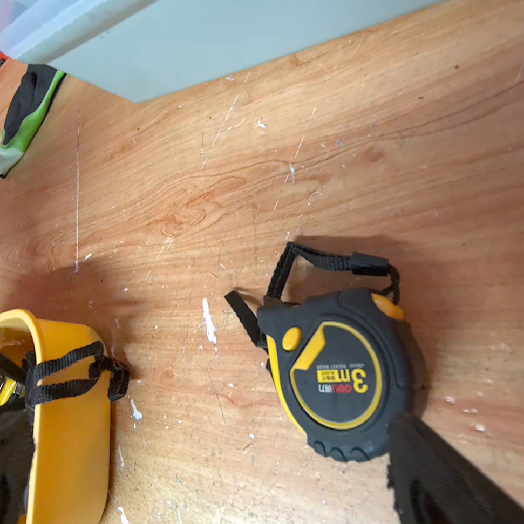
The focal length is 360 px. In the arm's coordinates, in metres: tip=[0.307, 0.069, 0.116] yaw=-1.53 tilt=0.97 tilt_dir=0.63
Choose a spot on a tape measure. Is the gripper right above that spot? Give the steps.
Tape measure: at (346, 366)
Where the gripper would land: (324, 406)
Gap right in the image ≈ 0.010 m
Gap up in the image ≈ 0.015 m
Image right, in the arm's axes = (cos(yaw), sin(yaw)) = (cos(-1.53), sin(-1.53)) = (0.041, -0.999)
Image up, in the arm's axes = (-sin(yaw), cos(yaw)) = (0.999, 0.041)
Move = gap right × image right + gap up × image up = 0.010 × (0.041, -0.999) + 0.015 × (0.999, 0.041) = (0.015, -0.009) m
Goal = tip + move = (0.307, 0.069) + (0.015, -0.009) = (0.322, 0.060) m
Length of the move = √(0.015² + (-0.009)²) = 0.017 m
Lined up (within 0.02 m)? 0.017 < 0.02, so yes
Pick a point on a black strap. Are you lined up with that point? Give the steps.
Black strap: at (40, 393)
Where the gripper would land: (324, 406)
Gap right in the image ≈ -0.169 m
Gap up in the image ≈ -0.006 m, after correcting for the viewing angle (in raw pixels, the point is above the landing spot)
Image right, in the arm's axes = (cos(yaw), sin(yaw)) = (cos(-1.53), sin(-1.53)) = (0.041, -0.999)
Image up, in the arm's axes = (-sin(yaw), cos(yaw)) = (0.999, 0.041)
Move = gap right × image right + gap up × image up = -0.169 × (0.041, -0.999) + (-0.006) × (0.999, 0.041) = (-0.013, 0.169) m
Goal = tip + move = (0.307, 0.069) + (-0.013, 0.169) = (0.294, 0.238) m
Length of the move = √((-0.013)² + 0.169²) = 0.169 m
Lined up (within 0.02 m)? 0.169 ≥ 0.02, so no
